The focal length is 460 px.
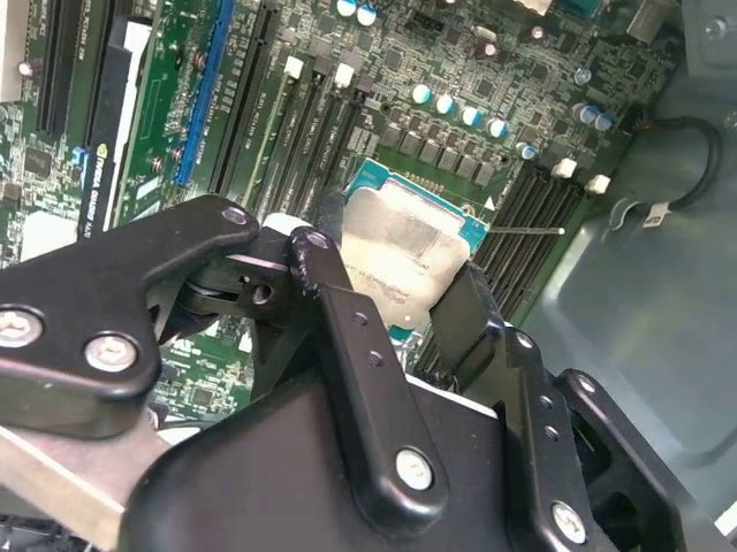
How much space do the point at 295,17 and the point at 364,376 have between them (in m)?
0.188

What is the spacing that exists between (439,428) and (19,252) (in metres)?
0.260

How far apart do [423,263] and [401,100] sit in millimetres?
110

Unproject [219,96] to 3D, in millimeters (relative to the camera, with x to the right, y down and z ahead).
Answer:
(-70, -85, 216)

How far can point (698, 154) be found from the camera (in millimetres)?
191

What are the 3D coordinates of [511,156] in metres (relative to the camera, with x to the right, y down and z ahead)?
(0.075, -0.060, 0.235)

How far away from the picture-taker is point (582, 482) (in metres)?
0.078

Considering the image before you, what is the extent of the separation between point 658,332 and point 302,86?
189 millimetres

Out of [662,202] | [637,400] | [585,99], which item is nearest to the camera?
[637,400]

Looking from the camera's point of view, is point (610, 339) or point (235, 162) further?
point (235, 162)

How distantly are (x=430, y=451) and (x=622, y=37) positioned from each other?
229 millimetres

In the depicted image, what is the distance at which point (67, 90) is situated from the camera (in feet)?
0.687

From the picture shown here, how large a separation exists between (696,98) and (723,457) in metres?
0.152

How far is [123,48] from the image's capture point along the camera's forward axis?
0.144 meters

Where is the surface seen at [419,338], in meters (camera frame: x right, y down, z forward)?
(0.032, 0.039, 0.274)

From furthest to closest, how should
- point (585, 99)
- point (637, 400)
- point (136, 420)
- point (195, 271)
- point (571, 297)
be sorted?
point (571, 297) > point (585, 99) > point (637, 400) > point (195, 271) > point (136, 420)

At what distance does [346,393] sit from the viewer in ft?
0.232

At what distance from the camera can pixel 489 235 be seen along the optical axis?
0.249 metres

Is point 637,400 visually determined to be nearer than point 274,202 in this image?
Yes

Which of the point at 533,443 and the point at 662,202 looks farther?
the point at 662,202

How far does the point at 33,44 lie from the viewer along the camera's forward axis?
0.657ft

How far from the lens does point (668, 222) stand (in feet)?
0.656

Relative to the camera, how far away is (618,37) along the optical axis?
212 millimetres
